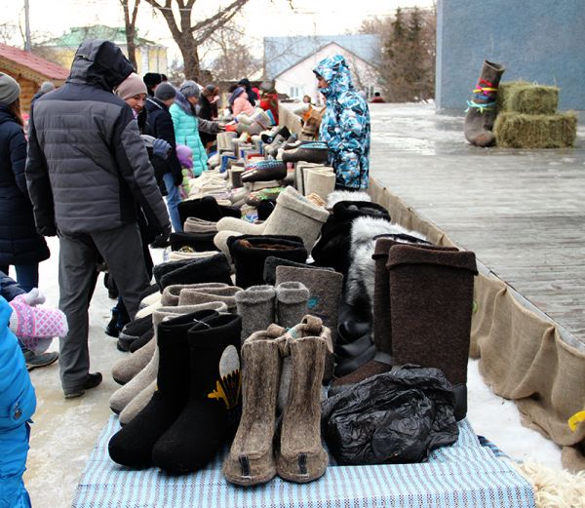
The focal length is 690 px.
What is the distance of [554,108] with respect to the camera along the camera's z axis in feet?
34.6

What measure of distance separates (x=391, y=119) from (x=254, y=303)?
1367 centimetres

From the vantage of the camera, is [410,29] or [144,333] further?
[410,29]

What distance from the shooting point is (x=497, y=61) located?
15.9 metres

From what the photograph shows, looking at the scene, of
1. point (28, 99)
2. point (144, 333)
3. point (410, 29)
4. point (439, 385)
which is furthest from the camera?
point (410, 29)

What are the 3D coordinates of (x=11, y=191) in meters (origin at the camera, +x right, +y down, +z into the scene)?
(-1.74, -0.39, 4.26)

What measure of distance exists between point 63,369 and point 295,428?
221cm

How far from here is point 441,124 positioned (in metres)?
13.8

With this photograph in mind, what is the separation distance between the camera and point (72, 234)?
3.44 m

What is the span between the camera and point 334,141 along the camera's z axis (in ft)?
16.1

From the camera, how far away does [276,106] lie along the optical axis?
44.9ft

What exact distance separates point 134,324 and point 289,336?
1.18m

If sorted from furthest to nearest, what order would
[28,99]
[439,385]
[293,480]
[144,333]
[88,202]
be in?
[28,99]
[88,202]
[144,333]
[439,385]
[293,480]

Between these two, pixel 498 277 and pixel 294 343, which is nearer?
pixel 294 343

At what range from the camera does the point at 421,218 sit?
4758mm

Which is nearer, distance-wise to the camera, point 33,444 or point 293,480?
point 293,480

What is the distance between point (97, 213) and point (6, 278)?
908 mm

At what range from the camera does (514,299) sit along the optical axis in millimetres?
3211

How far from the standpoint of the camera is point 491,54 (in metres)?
15.9

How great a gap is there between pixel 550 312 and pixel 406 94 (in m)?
37.3

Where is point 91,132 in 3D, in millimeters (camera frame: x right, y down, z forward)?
(-964, -583, 3303)

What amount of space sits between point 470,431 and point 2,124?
3.30 m

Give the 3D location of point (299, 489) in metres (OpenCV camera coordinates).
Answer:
(0.02, 0.59, 1.73)
